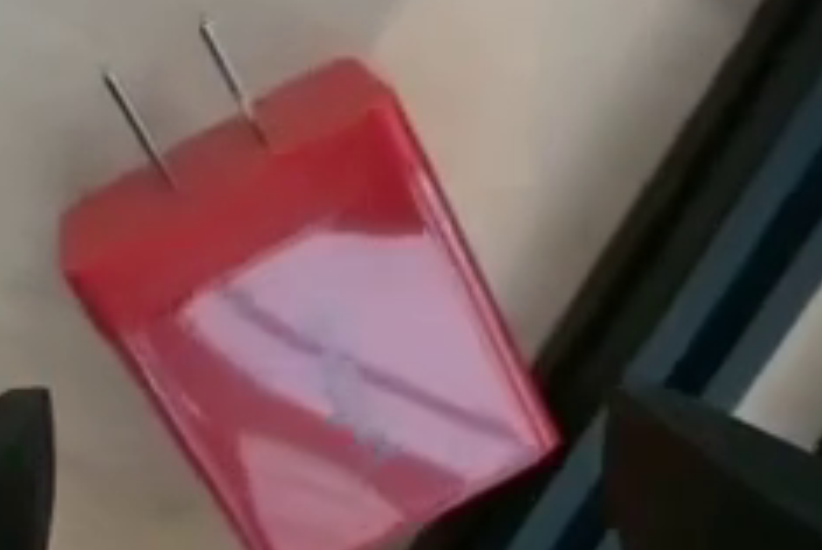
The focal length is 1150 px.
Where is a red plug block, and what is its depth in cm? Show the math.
Position in the image: (267, 264)
Edge pixels: (205, 135), (407, 531)
Size in the image = sqrt((407 - 205)^2 + (531 - 135)^2) = 445 px
Real size ≈ 6.0 cm
Depth = focal length * real size / size in the image = 1150 * 6.0 / 445 = 15.5 cm
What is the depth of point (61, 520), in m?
0.179
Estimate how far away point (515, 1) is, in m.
0.162
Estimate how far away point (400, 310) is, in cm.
14.6
